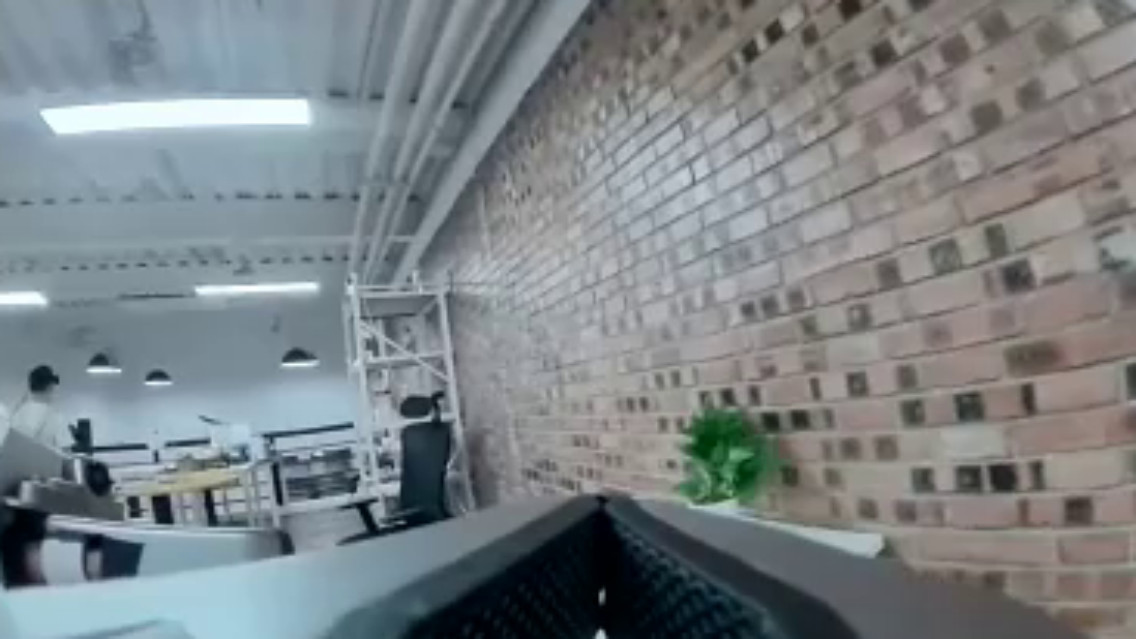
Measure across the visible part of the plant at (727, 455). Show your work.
Real span ~ 18.3 cm
Edges: (684, 455), (774, 455)
Span in the image = 774 - 684 = 90 px
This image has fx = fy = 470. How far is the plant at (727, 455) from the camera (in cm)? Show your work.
Distance from the camera = focal length * real span / span in the image = 470 * 18.3 / 90 = 95.6 cm
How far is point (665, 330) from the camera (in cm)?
123.5
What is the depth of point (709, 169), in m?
1.081
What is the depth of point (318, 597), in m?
0.047
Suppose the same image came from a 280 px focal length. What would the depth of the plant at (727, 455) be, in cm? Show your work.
Distance from the camera = focal length * real span / span in the image = 280 * 18.3 / 90 = 56.9 cm
